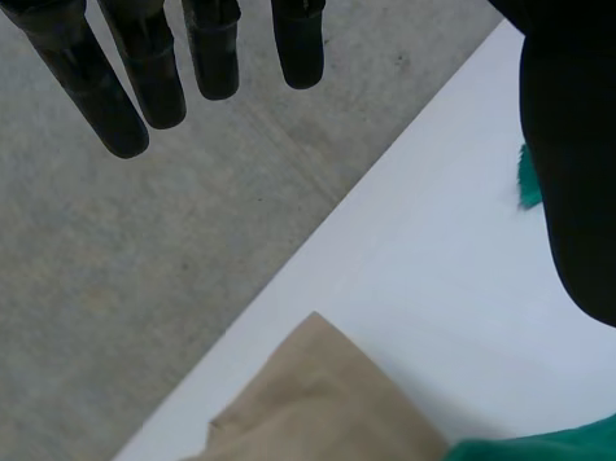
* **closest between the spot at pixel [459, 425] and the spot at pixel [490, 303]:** The spot at pixel [459, 425]
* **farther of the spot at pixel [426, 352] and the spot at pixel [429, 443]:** The spot at pixel [426, 352]
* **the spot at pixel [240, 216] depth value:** 67.2 centimetres
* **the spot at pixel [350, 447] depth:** 33.6 centimetres
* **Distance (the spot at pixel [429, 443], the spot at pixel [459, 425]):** 2.5 centimetres
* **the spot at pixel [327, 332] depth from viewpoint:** 39.7 centimetres
